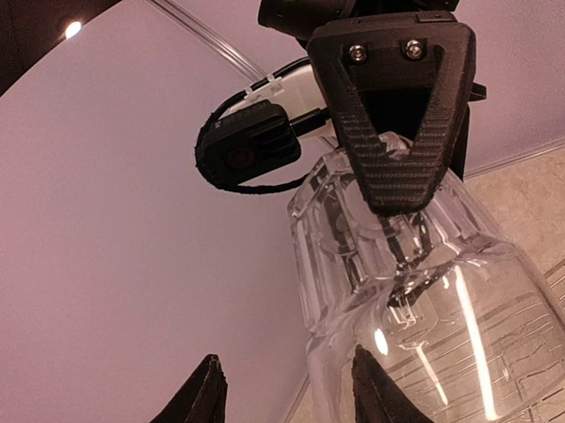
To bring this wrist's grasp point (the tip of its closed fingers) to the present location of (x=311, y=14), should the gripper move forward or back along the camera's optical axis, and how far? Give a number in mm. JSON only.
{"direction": "forward", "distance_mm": 82}

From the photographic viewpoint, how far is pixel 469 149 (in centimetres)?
66.0

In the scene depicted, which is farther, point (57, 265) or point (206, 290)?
point (206, 290)

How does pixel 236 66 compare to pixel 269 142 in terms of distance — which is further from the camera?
pixel 236 66

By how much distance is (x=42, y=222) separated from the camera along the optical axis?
1.539 ft

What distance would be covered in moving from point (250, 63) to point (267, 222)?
428mm

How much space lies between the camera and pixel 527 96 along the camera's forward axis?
1.537ft

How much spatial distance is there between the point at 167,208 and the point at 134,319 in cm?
23.2

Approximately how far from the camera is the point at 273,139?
15.9 centimetres

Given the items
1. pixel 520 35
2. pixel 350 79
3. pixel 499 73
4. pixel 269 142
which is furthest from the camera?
pixel 499 73

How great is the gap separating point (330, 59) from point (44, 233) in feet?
1.968

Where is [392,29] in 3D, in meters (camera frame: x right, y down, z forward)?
(0.040, -0.067, 0.096)

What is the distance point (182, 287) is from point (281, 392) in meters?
0.331

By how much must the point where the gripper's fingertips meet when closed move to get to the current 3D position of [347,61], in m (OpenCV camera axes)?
(0.023, -0.107, 0.012)

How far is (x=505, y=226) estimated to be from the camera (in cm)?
47.5

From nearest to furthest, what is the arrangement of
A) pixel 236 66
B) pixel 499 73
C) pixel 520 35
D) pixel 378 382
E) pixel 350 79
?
pixel 378 382 < pixel 350 79 < pixel 520 35 < pixel 499 73 < pixel 236 66

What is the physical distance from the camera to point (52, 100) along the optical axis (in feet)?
1.671

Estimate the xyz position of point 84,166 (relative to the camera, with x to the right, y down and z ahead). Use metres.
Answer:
(-0.397, -0.092, 0.531)

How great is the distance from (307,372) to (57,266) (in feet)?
1.939

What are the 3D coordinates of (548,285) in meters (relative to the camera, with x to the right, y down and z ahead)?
(0.397, 0.110, 0.340)

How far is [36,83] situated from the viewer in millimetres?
491

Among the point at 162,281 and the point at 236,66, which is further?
the point at 236,66

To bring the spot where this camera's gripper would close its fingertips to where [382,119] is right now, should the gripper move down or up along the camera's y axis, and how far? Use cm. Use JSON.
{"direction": "up", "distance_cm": 8.9}

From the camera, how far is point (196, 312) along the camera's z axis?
587mm

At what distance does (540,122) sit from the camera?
49.0 centimetres

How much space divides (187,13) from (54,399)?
0.958 meters

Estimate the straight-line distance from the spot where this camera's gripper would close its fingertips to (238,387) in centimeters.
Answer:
59.9
